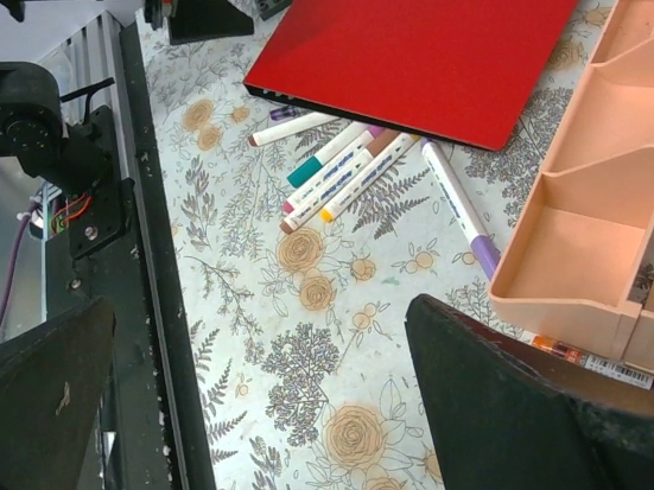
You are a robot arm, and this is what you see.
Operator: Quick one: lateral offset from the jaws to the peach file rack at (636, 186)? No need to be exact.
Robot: About 8 in to the right.
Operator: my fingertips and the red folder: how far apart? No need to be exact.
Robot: 13 in, roughly.
